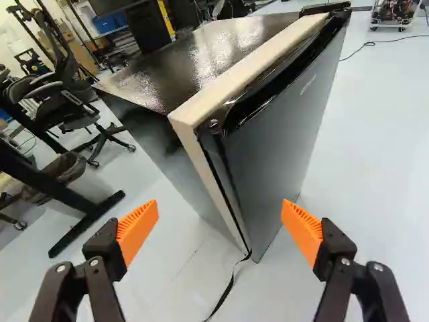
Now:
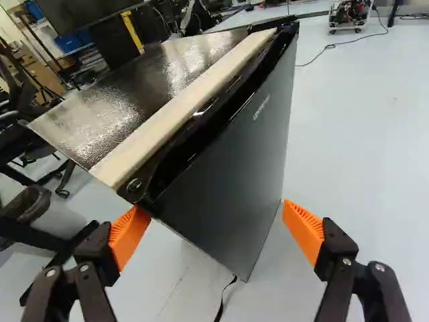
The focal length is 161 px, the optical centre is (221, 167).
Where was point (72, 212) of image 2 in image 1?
[101, 181]
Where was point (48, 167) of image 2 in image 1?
[80, 140]
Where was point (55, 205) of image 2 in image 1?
[87, 173]
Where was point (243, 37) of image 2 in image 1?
[294, 20]
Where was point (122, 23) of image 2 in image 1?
[157, 7]
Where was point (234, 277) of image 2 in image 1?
[246, 256]
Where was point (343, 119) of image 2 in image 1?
[375, 120]
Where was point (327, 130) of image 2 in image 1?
[356, 129]
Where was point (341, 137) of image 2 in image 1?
[371, 138]
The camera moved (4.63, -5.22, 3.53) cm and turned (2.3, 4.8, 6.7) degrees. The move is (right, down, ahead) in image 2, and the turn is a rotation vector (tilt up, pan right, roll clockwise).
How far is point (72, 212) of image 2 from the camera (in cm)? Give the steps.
Match in image 1: (101, 181)
Lens distortion: small
With the camera's turn undone = (101, 181) rotated by (-2.3, -4.8, -6.7) degrees = (81, 205)
Disparity in x = 81 - 72 = 9 px, too small to triangulate
Estimated depth ≈ 105.4 cm
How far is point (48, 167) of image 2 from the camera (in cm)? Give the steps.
Match in image 1: (80, 140)
Lens distortion: too large to triangulate
Estimated depth ≈ 178.8 cm
